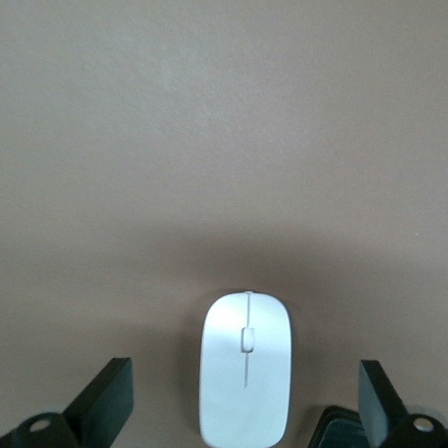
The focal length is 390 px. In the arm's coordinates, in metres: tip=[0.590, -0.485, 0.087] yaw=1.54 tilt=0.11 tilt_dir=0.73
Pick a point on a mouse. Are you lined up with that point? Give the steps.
Mouse: pixel (246, 338)
Spot straight below the gripper: (244, 296)
Offset right in the image ≈ 0.001 m
Offset up in the image ≈ -0.024 m
Image right, in the arm's axes = (cos(yaw), sin(yaw)) = (cos(1.54), sin(1.54)) = (0.031, 1.000)
Image up, in the arm's axes = (-sin(yaw), cos(yaw)) = (-1.000, 0.031)
Move = offset right × image right + offset up × image up = 0.001 × (0.031, 1.000) + (-0.024) × (-1.000, 0.031) = (0.024, 0.000) m
Goal = tip + move = (0.590, -0.485) + (0.024, 0.000) = (0.614, -0.485) m
Distance to move = √(0.024² + 0.000²) = 0.024 m
Lined up (within 0.02 m)? 0.024 ≥ 0.02, so no
